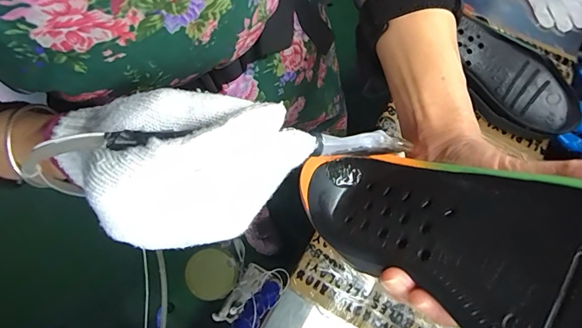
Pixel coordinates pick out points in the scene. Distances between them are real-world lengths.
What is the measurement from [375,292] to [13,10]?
19.97 inches

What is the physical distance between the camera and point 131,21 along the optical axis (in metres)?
0.19

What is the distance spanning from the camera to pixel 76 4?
16.9 centimetres

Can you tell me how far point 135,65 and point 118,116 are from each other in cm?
4.2

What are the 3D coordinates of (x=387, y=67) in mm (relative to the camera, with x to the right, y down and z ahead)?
(77, -77, 297)

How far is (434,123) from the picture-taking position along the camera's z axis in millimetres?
261

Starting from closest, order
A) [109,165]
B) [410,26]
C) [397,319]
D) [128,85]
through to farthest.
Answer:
[109,165] → [128,85] → [410,26] → [397,319]

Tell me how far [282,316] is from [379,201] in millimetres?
329

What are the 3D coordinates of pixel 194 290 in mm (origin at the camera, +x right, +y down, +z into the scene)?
(-142, 185, 565)

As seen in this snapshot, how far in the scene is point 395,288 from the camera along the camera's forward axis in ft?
0.65

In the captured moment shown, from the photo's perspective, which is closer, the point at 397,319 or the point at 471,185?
the point at 471,185

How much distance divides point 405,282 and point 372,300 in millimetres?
364

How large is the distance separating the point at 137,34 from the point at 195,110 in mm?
52

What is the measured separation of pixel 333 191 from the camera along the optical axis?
0.895 feet

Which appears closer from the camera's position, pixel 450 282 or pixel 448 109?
pixel 450 282

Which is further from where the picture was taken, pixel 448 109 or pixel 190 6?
pixel 448 109

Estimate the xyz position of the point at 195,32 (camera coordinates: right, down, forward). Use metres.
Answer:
(-0.058, -0.080, 0.225)

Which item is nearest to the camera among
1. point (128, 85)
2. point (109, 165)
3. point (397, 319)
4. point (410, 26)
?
point (109, 165)

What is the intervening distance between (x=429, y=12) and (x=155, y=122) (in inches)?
8.30

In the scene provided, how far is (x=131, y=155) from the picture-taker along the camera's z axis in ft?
0.58

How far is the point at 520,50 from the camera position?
0.59 meters

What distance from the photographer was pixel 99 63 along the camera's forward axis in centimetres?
20.7

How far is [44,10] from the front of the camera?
165 millimetres
